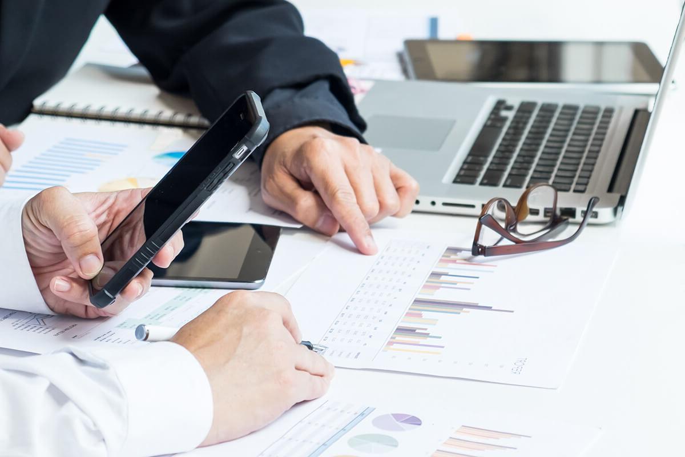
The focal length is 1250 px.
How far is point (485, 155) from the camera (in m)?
1.068
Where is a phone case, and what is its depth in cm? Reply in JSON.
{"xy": [187, 205], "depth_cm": 78.2}
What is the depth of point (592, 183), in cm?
100.9
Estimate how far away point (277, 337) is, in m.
0.775
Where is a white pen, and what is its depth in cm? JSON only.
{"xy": [171, 331], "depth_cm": 78.7}
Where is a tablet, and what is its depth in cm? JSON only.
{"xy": [531, 62], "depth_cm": 133.4}
